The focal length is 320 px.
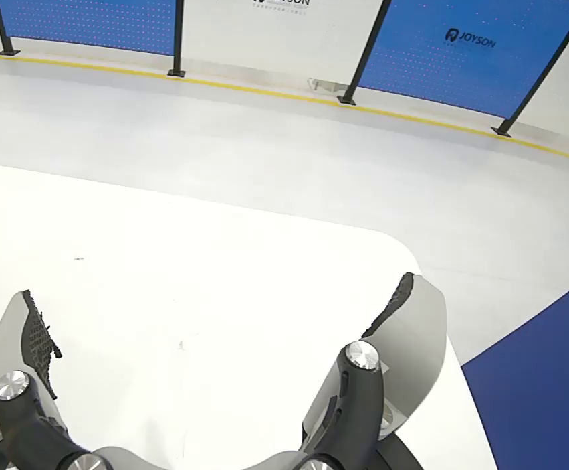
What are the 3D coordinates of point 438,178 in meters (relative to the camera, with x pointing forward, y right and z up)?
(2.304, 0.969, 0.357)

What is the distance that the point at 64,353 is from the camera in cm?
25.3

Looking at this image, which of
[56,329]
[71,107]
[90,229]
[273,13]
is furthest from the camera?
[273,13]

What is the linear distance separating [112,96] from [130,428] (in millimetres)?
2389

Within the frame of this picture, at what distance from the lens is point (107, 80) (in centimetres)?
223.5

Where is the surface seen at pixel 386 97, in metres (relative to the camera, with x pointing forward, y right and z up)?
(2.959, 0.824, 1.144)

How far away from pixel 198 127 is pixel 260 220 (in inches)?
69.25

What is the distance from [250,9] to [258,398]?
278.5cm

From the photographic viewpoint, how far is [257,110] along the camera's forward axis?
237.4 centimetres

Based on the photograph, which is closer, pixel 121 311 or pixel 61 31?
pixel 121 311

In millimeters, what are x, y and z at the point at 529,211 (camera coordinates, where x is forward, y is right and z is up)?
(2311, 1546, 143)

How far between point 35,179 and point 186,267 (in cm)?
26.4

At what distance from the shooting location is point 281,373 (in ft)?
1.002

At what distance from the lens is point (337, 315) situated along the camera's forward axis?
37.5 cm

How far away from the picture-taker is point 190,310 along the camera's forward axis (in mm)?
325

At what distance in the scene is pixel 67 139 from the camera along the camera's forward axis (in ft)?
5.246

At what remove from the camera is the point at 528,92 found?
3093mm

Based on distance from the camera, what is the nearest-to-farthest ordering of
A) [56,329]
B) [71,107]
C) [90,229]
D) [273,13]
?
[56,329] → [90,229] → [71,107] → [273,13]

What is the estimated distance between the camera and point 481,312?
148.8cm

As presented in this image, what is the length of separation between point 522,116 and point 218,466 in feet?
12.854

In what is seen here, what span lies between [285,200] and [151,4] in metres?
1.887

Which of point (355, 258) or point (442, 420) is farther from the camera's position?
point (355, 258)
